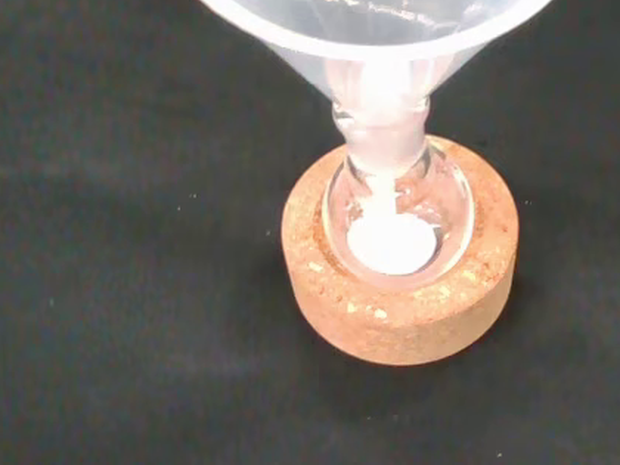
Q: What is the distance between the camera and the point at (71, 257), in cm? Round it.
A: Depth: 34 centimeters.
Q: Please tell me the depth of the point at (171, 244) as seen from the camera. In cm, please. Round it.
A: Somewhere near 34 centimeters.
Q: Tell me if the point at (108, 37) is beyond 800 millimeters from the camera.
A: no
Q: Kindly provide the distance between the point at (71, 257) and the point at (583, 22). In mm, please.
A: It comes to 234 millimeters.
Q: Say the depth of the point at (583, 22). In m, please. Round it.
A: Roughly 0.39 meters.
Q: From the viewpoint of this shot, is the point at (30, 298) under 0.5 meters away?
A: yes
